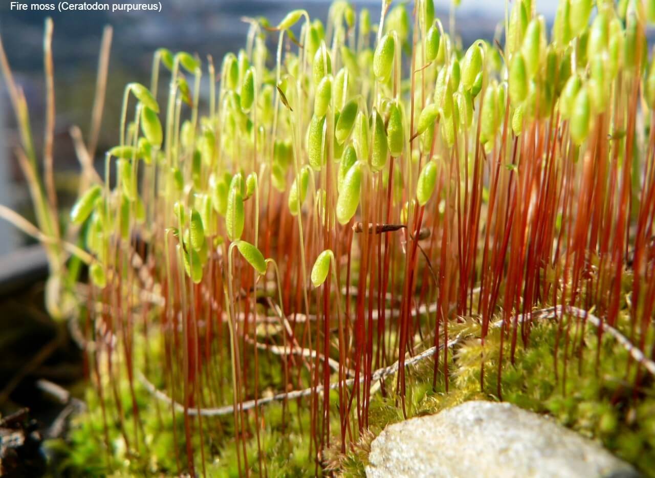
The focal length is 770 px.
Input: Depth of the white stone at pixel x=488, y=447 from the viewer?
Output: 1.2 inches.
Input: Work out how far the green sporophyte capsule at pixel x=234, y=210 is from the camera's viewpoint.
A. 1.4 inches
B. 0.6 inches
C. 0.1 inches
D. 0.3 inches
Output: A. 1.4 inches
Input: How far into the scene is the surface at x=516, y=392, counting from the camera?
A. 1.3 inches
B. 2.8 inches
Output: A. 1.3 inches
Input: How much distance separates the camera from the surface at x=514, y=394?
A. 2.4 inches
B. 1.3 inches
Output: B. 1.3 inches
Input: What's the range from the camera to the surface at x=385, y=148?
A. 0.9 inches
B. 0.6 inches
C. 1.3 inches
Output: C. 1.3 inches
